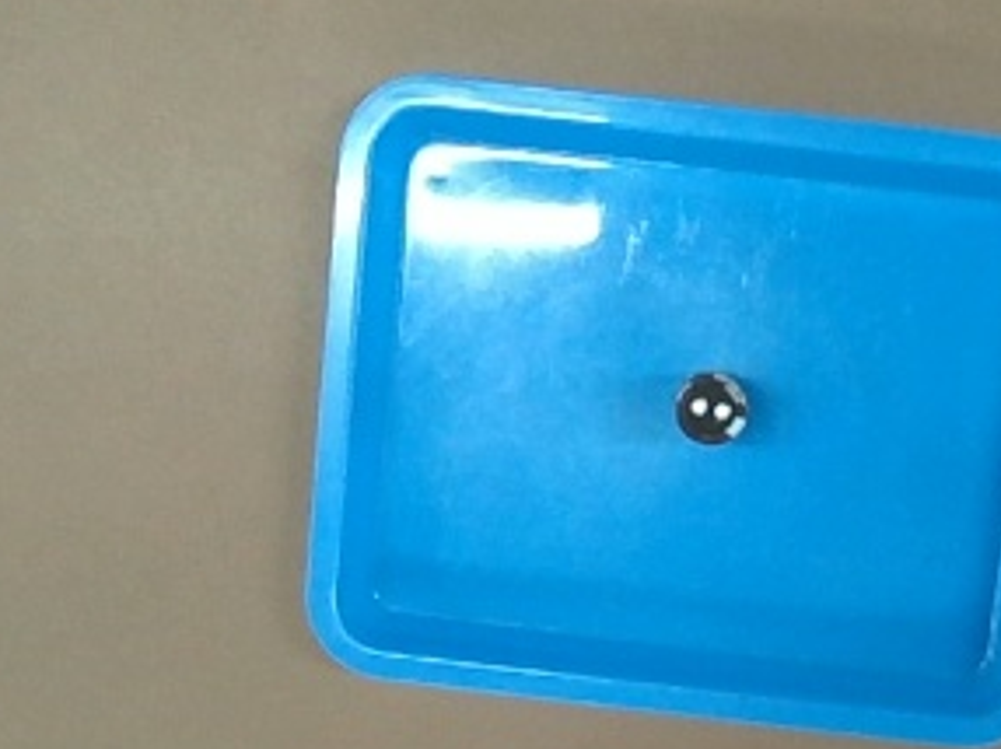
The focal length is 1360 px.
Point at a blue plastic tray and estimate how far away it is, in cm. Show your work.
Location: (554, 257)
Opposite edges: (670, 709), (739, 111)
Apparent size = √((739 − 670)² + (709 − 111)²) = 602 px
True size ≈ 26.1 cm
Distance from the camera = focal length × true size ÷ apparent size = 1360 × 26.1 ÷ 602 = 59.0 cm
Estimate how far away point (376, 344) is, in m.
0.60
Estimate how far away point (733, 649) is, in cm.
62.9
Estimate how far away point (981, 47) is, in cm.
59.4
